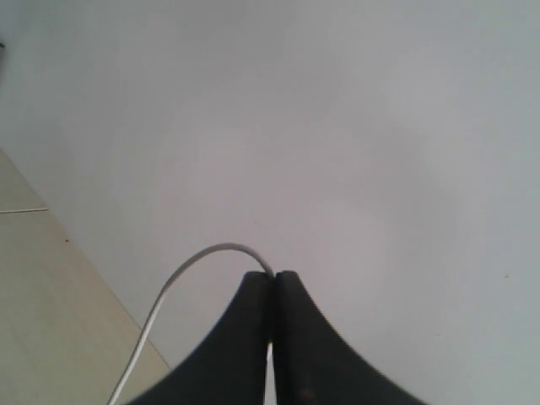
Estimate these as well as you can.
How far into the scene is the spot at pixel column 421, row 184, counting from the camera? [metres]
0.533 metres

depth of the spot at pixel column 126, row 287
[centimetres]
88.4 centimetres

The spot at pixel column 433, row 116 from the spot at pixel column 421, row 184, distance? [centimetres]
8.7 centimetres

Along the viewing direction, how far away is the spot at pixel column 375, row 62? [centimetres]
55.8 centimetres

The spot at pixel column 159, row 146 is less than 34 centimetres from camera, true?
no

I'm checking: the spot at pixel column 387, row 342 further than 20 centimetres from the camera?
yes

